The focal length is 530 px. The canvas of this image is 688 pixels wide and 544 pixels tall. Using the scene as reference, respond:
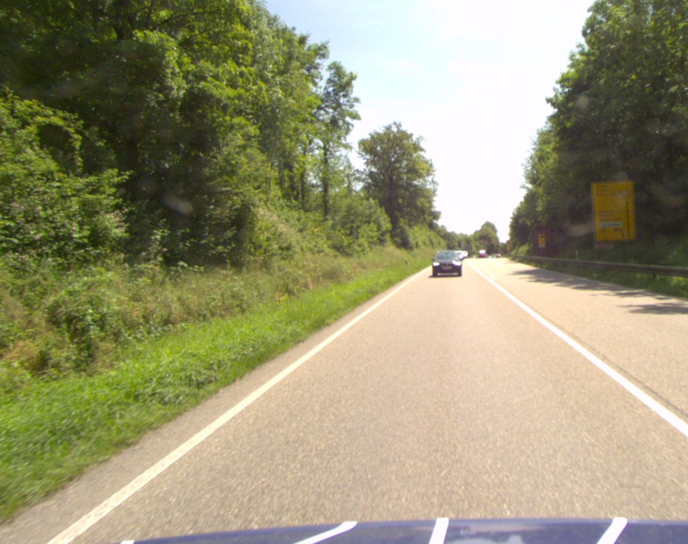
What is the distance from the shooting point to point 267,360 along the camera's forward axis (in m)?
8.38

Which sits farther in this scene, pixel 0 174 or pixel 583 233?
pixel 583 233

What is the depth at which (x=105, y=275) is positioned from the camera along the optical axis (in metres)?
12.7

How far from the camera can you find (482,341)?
9270 millimetres

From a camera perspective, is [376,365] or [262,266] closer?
[376,365]

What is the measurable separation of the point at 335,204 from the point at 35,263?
115 feet

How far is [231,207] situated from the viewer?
18864mm

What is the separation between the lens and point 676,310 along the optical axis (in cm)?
1172

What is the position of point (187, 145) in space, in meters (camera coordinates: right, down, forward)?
(-4.34, -3.74, 16.55)

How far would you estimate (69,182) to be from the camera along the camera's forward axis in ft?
40.2

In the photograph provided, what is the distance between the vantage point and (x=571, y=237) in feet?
153

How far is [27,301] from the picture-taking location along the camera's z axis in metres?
9.98

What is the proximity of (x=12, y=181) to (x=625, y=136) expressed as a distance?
29.8 metres

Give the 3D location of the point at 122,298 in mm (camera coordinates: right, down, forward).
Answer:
(-4393, 527, 12050)

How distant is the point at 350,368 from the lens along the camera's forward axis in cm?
774

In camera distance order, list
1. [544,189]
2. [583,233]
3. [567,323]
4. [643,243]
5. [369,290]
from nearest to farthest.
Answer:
[567,323]
[369,290]
[643,243]
[583,233]
[544,189]

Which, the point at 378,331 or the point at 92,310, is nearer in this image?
the point at 92,310

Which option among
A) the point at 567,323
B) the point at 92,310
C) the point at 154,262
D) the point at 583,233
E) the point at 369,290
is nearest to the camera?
the point at 92,310

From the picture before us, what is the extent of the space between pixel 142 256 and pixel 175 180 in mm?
2540

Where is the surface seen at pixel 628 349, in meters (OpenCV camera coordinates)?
(4.61, 1.26, 7.78)

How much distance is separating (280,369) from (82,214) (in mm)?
6129

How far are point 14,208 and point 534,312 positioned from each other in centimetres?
1105

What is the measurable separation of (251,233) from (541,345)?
12.8 m
